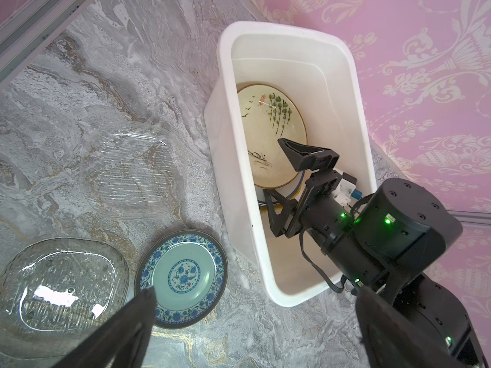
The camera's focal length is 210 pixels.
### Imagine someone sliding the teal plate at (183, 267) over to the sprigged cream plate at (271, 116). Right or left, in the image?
right

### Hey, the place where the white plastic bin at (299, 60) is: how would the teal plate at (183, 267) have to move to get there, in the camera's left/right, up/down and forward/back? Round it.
right 20 centimetres, up 33 centimetres and back 3 centimetres

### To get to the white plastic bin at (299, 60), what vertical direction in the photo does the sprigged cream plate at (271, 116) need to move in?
up

